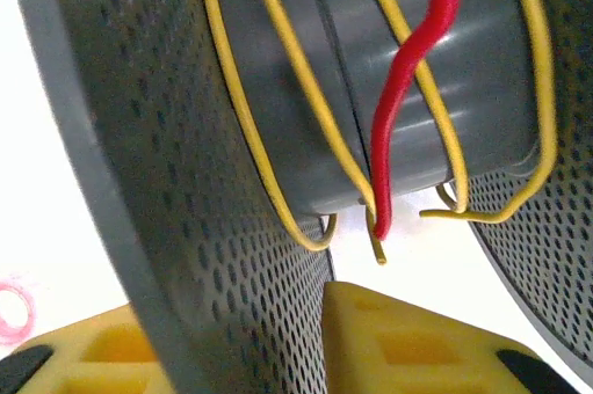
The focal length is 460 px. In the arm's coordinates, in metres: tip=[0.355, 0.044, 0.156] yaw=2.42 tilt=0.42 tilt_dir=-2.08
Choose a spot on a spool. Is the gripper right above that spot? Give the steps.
Spool: pixel (486, 88)
Where the gripper would land: (299, 190)
Gap right in the picture ≈ 0.045 m
Gap up in the picture ≈ 0.045 m
Picture right, in the arm's axes = (cos(yaw), sin(yaw)) = (cos(2.42), sin(2.42)) = (-0.751, 0.661)
Picture up, in the arm's axes = (-sin(yaw), cos(yaw)) = (-0.661, -0.751)
Move = gap right · picture right + gap up · picture up = 0.045 · (-0.751, 0.661) + 0.045 · (-0.661, -0.751) = (-0.064, -0.004) m
New position = tip + move = (0.355, 0.044) + (-0.064, -0.004) = (0.291, 0.040) m
Distance to move = √((-0.064)² + (-0.004)²) = 0.064 m
Lined up (within 0.02 m)? 0.064 ≥ 0.02, so no
